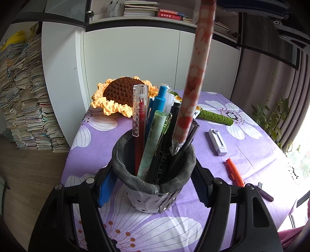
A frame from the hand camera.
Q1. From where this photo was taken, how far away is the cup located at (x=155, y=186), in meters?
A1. Around 0.077 m.

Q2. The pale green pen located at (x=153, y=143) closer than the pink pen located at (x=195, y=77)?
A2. Nope.

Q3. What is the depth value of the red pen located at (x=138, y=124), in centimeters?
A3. About 9.8 cm.

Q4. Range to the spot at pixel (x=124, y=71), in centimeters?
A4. It's 58.7 cm away.

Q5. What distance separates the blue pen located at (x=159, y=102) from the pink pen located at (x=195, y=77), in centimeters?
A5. I'd say 4.3 cm.

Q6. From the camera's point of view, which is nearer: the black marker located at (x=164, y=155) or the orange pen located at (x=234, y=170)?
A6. The black marker is in front.

